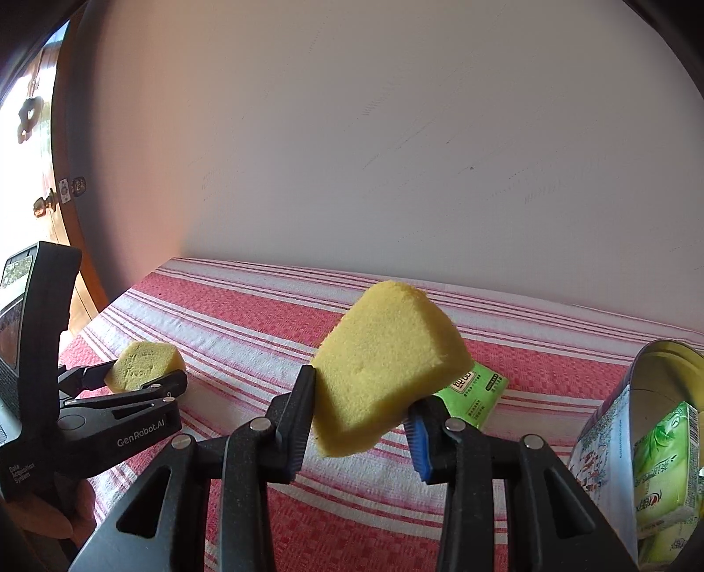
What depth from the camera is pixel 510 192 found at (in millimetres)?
249

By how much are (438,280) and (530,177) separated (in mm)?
179

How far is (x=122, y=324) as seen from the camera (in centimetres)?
25.9

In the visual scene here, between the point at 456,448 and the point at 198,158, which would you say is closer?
the point at 456,448

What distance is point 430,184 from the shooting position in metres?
0.274

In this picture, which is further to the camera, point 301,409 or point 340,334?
point 340,334

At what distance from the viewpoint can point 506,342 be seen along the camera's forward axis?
0.243 m

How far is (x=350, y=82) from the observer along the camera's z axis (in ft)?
0.741

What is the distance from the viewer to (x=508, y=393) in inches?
7.56

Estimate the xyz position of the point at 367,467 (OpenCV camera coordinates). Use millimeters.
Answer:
(9, 105, 151)

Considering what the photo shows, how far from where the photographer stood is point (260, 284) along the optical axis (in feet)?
1.087

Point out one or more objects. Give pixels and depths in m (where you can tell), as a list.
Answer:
- open tin (616,423)
- tissue pack (478,387): 0.158 m

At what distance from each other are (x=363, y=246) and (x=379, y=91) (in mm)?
196

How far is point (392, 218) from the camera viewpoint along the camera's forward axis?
1.020 feet

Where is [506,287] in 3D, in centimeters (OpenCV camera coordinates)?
(20.4, -2.0, 31.8)

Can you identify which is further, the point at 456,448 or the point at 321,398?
the point at 321,398

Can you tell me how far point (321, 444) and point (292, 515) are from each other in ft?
0.246

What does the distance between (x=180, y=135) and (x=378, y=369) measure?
0.457m
